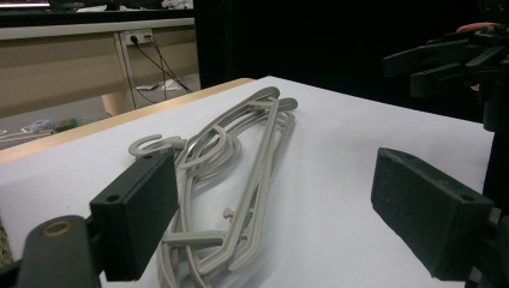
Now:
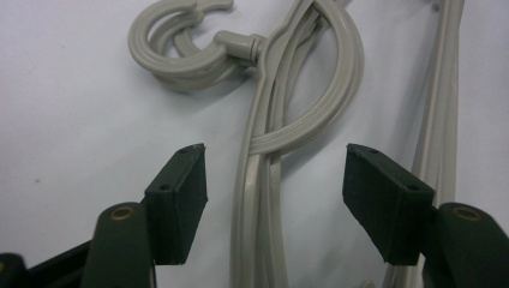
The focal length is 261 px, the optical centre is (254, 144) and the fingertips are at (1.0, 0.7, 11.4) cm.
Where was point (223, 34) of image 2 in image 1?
[171, 138]
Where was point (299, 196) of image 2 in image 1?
[207, 200]
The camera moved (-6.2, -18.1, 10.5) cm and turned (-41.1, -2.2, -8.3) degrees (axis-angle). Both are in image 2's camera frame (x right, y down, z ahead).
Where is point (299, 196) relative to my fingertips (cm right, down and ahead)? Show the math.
Match in image 1: (207, 200)
Lens distortion: small
Corrected for the turn = (207, 200) rotated by (41.1, 2.2, 8.3) degrees = (219, -8)
Disparity in y = -8 - 196 = -204 px
Pixels from centre = -8 - 144 = -152 px
Depth = (focal length * move down - pixels from centre * move ahead) / disparity = (261 * (-18.1) - (-152) * 10.5) / (-204) = (-4724.1 - (-1596)) / (-204) = -3128.1 / (-204) = 15.3 cm
Right of the camera = (x - centre x) * depth / focal length = (299 - 254) * 15.3 / 261 = 2.6 cm
Down from the camera = (y - centre y) * depth / focal length = (196 - 144) * 15.3 / 261 = 3.0 cm
Offset = (right, down, depth) - fingertips = (2.6, 3.0, 15.3) - (1.0, 0.7, 11.4) = (1.6, 2.3, 3.9) cm
Is that point where the fingertips would close? no
